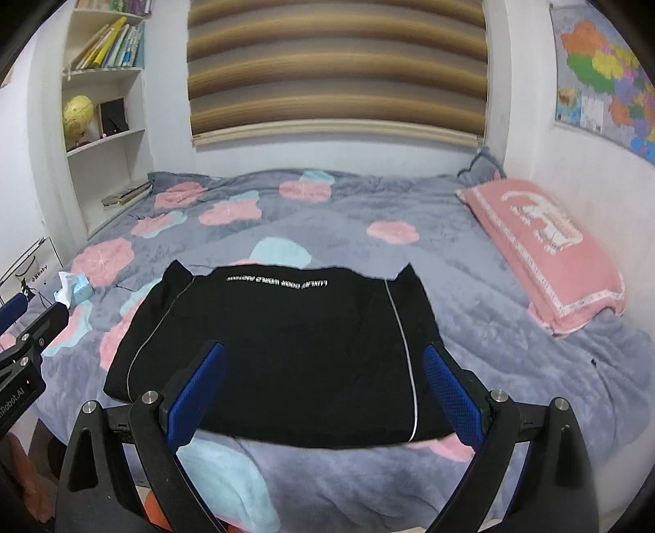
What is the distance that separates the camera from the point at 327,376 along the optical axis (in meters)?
0.306

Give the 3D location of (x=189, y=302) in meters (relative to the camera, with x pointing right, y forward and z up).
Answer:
(-0.236, 0.393, -0.049)

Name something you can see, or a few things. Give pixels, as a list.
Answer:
- pink pillow [544, 245]

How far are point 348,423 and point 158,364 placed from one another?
0.275m

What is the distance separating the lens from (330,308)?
0.382 m

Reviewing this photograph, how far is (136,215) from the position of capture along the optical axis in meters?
0.896

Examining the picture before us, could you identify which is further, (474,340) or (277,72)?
(277,72)

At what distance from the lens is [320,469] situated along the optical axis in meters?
0.237

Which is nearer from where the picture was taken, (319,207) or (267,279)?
(267,279)

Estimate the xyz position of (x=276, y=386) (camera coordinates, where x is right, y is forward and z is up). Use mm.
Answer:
(-62, 295, -142)

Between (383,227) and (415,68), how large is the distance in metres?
0.612

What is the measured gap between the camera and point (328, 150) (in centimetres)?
100.3

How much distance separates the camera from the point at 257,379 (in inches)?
11.78

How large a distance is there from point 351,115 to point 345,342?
2.837 ft

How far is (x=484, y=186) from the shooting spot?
793 millimetres

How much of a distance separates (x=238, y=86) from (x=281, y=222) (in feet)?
1.935

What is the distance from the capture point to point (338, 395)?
0.942 ft

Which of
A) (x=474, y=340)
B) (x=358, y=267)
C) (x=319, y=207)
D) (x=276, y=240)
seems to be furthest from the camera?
(x=319, y=207)
